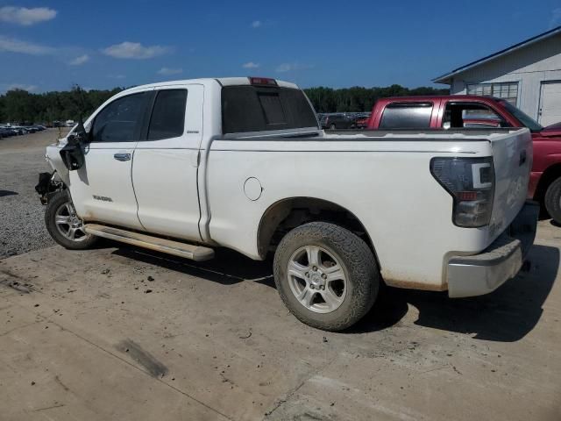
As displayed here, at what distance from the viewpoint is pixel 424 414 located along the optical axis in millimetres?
2764

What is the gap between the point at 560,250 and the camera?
5.75 m

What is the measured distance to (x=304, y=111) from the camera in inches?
220

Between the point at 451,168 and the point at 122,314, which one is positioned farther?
the point at 122,314

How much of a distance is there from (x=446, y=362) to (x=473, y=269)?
2.34 feet

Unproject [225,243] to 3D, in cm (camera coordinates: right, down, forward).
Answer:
(-49, 29, 437)

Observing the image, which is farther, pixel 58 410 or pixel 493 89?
pixel 493 89

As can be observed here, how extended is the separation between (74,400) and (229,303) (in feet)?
5.51

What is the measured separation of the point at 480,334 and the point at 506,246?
78 cm

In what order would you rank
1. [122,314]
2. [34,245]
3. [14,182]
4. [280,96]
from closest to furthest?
[122,314], [280,96], [34,245], [14,182]

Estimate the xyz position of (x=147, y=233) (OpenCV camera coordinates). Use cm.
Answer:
(-143, 25, 527)

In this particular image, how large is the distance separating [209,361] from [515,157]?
2.68 metres

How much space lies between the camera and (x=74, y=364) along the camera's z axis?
135 inches

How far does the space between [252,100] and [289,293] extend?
2.03 meters

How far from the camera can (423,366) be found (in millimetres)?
3285

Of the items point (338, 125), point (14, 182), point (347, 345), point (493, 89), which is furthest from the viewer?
point (338, 125)

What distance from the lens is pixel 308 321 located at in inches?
152

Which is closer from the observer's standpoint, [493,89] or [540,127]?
[540,127]

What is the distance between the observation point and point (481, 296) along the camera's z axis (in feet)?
14.5

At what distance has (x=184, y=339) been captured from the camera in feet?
12.4

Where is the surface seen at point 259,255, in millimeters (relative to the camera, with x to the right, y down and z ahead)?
(-185, 389, 4199)

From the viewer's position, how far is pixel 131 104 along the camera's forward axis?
522 centimetres

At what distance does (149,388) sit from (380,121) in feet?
18.1
